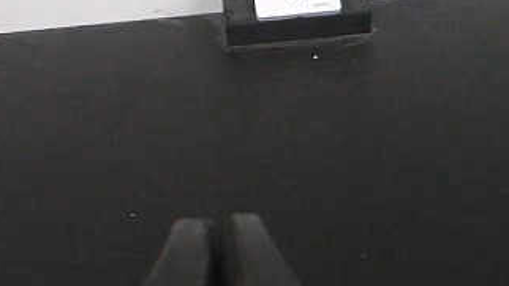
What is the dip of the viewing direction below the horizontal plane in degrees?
34°

